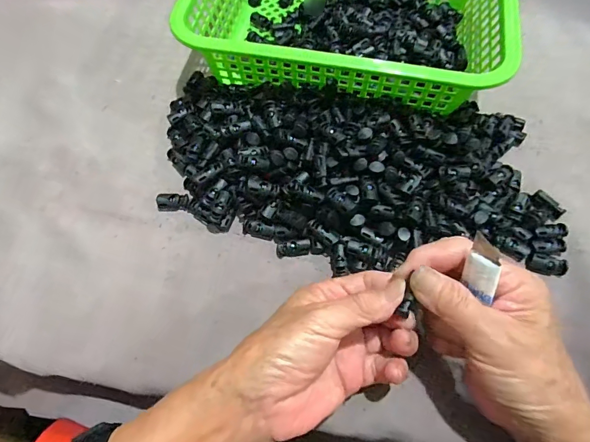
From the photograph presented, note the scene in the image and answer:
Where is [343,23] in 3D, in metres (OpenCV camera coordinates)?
(0.049, -0.201, 0.402)

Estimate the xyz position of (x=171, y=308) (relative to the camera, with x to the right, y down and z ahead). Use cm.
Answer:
(-9.9, 7.0, 31.6)

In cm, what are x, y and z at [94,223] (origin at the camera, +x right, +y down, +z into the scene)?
(-17.7, 0.2, 34.7)

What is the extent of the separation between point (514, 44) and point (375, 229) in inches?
7.54

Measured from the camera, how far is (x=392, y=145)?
1.124 feet

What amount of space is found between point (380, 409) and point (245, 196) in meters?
0.192

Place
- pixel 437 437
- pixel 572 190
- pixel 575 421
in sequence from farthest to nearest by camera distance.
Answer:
1. pixel 572 190
2. pixel 437 437
3. pixel 575 421

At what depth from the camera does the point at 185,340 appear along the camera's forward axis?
306 mm

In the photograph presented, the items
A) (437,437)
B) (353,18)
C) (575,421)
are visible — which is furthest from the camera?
(353,18)

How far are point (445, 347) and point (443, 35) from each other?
31.0cm

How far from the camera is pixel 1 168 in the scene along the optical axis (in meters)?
0.370

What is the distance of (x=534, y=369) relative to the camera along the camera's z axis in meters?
0.213

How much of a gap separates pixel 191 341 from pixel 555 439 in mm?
235

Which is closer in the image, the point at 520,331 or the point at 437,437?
the point at 520,331

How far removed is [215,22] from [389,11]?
0.612 ft

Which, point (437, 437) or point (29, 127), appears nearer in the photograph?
point (437, 437)

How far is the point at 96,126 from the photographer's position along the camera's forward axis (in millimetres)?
393

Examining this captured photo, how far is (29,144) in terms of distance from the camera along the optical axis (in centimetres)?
37.9

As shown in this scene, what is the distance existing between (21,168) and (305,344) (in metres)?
0.325

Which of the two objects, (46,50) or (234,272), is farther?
(46,50)

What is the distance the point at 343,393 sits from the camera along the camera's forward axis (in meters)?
0.260

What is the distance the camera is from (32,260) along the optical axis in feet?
1.092

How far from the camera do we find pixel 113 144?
386mm
